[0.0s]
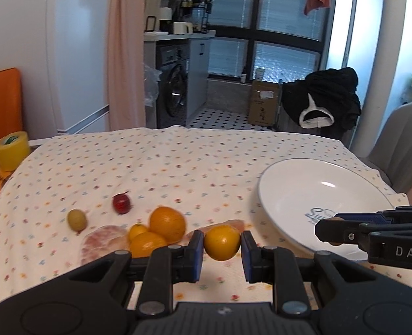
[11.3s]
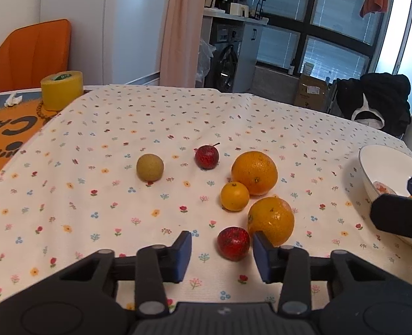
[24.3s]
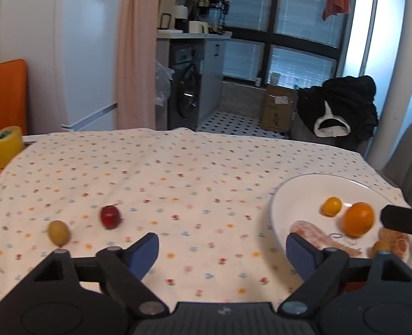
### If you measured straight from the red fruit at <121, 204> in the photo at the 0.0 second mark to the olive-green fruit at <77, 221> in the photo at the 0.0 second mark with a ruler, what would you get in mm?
62 mm

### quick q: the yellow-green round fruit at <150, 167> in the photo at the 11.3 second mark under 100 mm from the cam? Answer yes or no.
No

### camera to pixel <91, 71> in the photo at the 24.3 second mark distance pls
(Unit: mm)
868 mm

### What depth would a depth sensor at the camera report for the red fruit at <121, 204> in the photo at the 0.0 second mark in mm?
294 mm

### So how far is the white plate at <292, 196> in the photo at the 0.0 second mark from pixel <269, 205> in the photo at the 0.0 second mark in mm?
61 mm

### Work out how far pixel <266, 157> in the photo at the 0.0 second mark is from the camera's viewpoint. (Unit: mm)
449 mm

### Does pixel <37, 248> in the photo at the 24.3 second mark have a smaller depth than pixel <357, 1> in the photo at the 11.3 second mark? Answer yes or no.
Yes

